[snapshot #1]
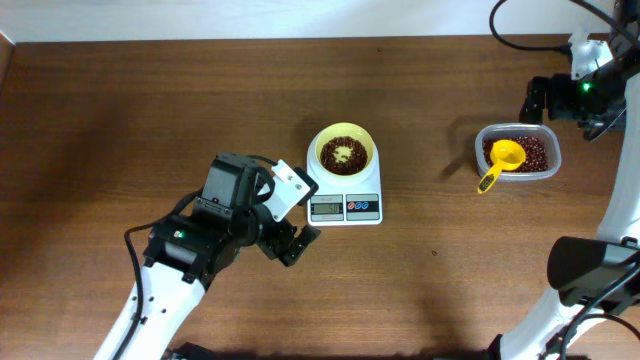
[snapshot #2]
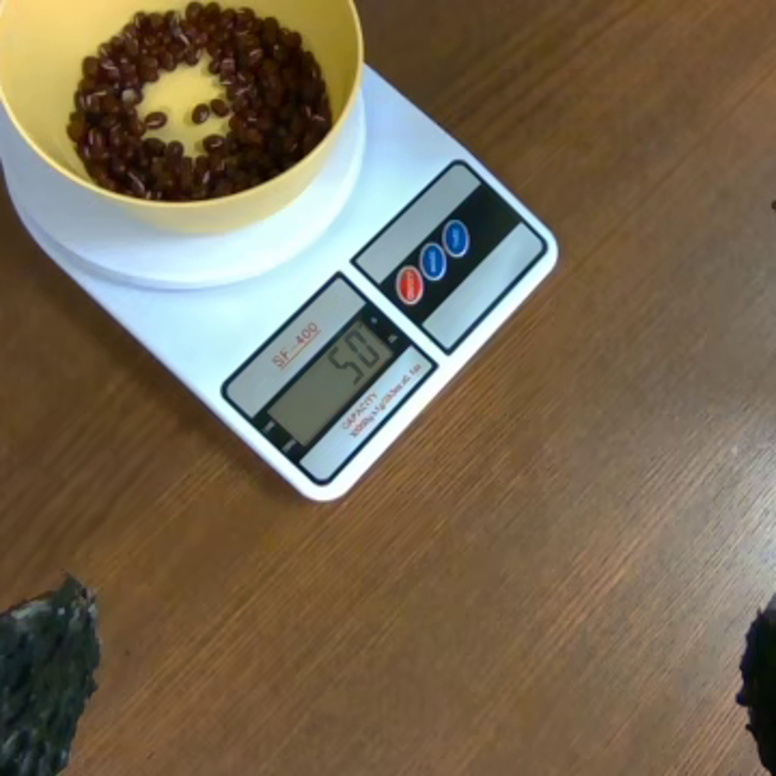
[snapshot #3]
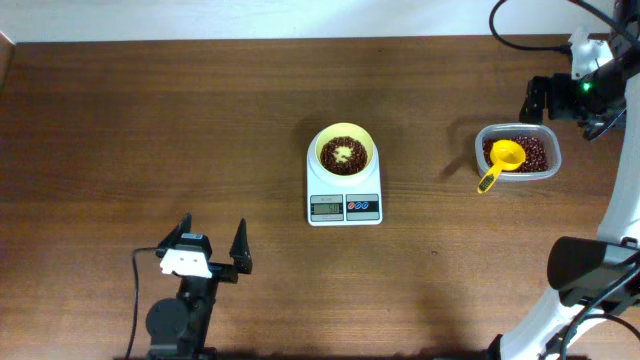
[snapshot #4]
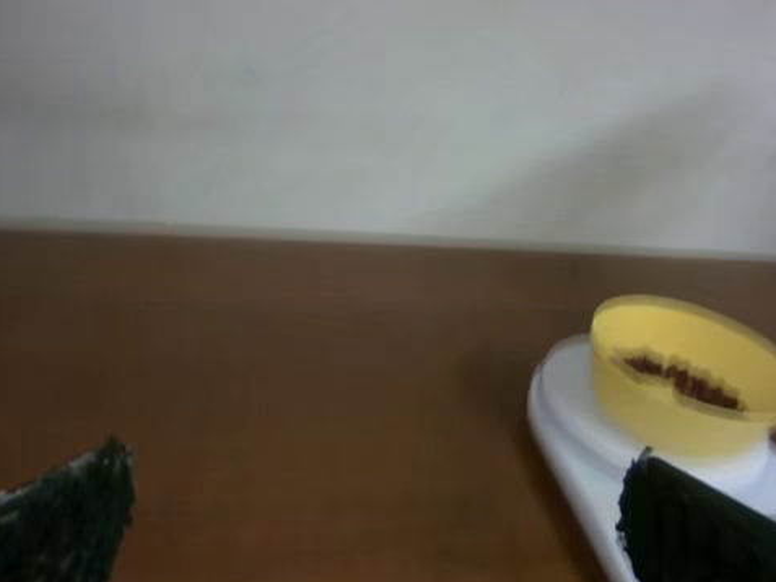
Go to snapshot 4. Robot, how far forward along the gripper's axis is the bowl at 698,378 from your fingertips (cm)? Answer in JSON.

{"value_cm": 23.1}

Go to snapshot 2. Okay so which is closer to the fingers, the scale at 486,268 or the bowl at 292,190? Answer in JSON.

{"value": "bowl"}

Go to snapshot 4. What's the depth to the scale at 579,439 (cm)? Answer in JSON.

{"value_cm": 32.0}

